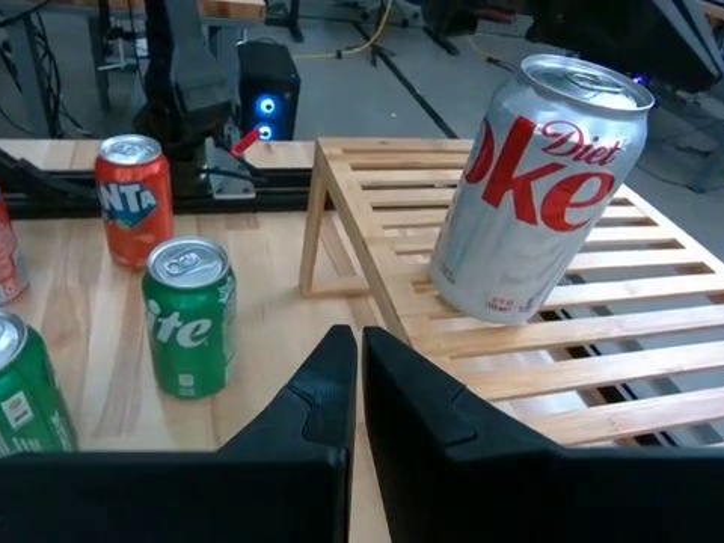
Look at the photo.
Question: In three-dimensional space, how far apart are the silver Diet Coke can seen at 537,189 and pixel 85,127? Give it in cm.
Answer: about 242 cm

Question: Please report the distance between the lens and the silver Diet Coke can seen at 537,189. Give it in cm.
Answer: about 20 cm

Question: Between pixel 315,106 and pixel 537,187, which is further from where the shot was taken?
Answer: pixel 315,106

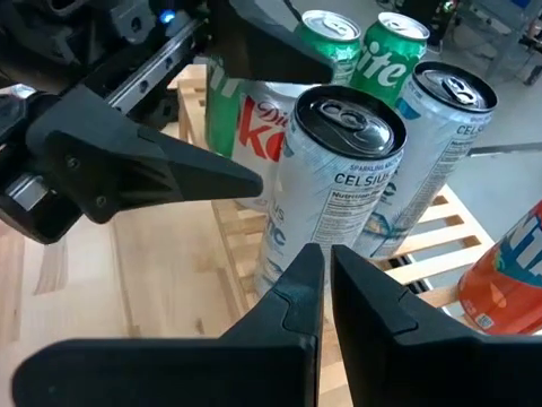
Question: In three-dimensional space, how far apart are pixel 139,332 and pixel 440,36? Give it in cm.
Answer: about 357 cm

Question: Please report the distance between the lens and pixel 139,332. Give it in cm.
Answer: about 41 cm

Question: Between pixel 304,63 and the silver cola can seen at 251,124, which is further from where the shot was taken?
Answer: the silver cola can seen at 251,124

